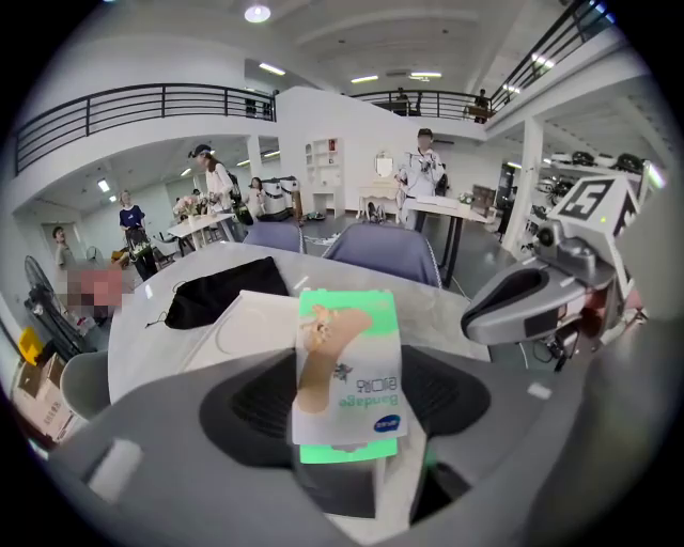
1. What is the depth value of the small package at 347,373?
About 8.6 centimetres from the camera.
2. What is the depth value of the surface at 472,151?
About 303.5 centimetres from the camera.
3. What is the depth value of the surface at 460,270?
About 169.8 centimetres from the camera.
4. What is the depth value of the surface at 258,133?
About 280.4 centimetres from the camera.
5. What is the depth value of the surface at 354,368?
About 8.8 centimetres from the camera.
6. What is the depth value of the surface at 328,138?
About 297.4 centimetres from the camera.
